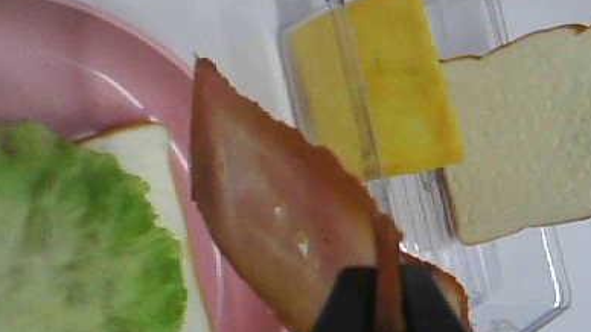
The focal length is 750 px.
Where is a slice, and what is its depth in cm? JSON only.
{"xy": [573, 116], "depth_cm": 38.9}
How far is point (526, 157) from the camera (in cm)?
40.2
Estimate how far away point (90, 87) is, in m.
0.279
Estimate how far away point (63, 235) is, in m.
0.243
